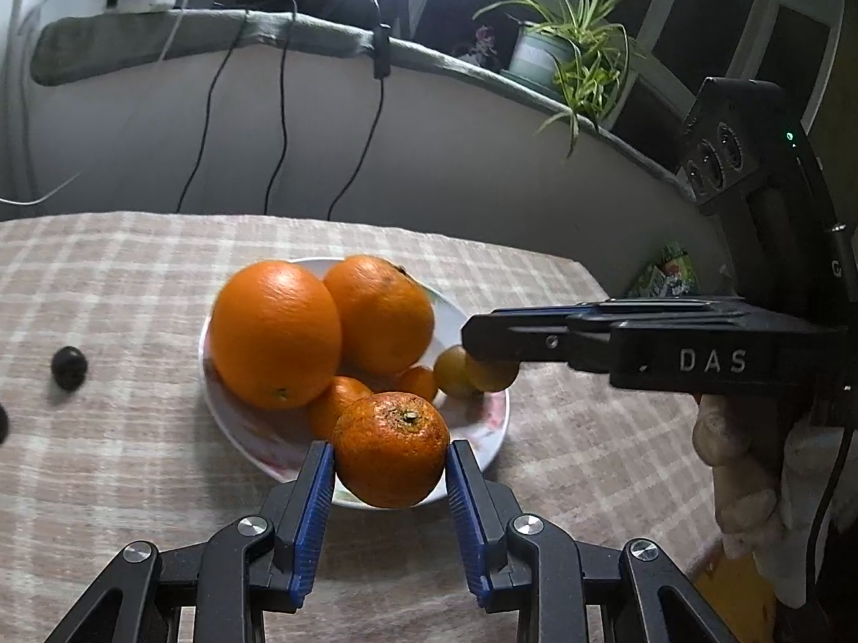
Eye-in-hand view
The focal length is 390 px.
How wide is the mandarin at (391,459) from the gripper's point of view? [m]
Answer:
0.034 metres.
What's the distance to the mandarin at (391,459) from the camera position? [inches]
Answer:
4.3 inches.
